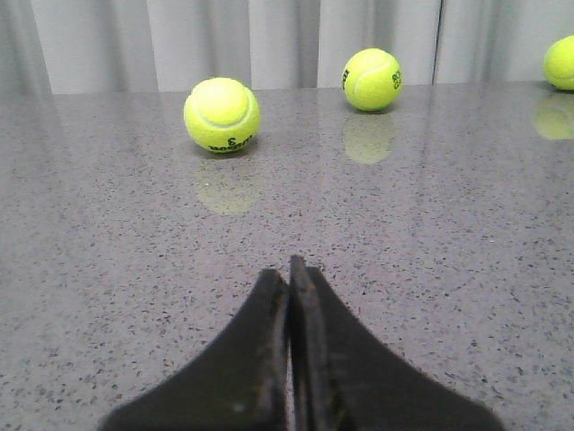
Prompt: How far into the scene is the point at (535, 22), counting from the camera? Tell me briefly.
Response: Estimated at 58.6 centimetres.

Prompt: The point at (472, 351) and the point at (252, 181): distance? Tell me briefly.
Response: Approximately 21.2 centimetres.

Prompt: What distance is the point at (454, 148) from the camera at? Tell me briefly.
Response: 39.8 centimetres or so.

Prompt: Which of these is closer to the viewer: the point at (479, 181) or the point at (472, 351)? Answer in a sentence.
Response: The nearer one is the point at (472, 351).

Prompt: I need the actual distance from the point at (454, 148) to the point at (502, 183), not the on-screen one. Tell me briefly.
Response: About 7.4 centimetres apart.

